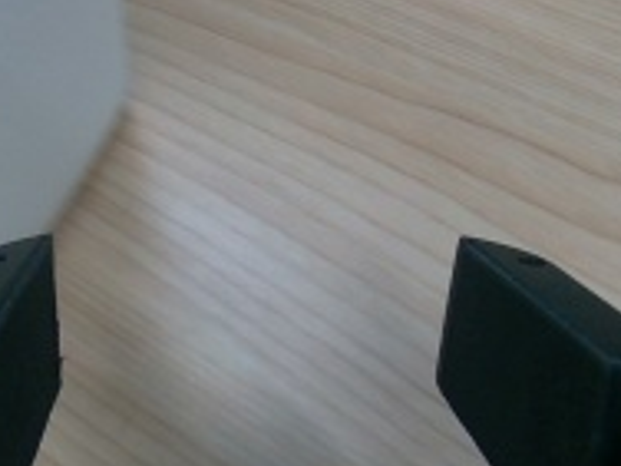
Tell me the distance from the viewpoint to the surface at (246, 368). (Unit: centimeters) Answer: Around 13.6 centimeters
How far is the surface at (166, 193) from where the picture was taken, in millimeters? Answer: Around 158 millimeters
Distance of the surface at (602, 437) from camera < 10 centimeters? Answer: Yep
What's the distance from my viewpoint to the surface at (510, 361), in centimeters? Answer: Around 8.5 centimeters
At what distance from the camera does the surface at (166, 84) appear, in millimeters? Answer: Around 177 millimeters
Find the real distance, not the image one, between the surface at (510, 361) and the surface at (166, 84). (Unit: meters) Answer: Around 0.120 meters
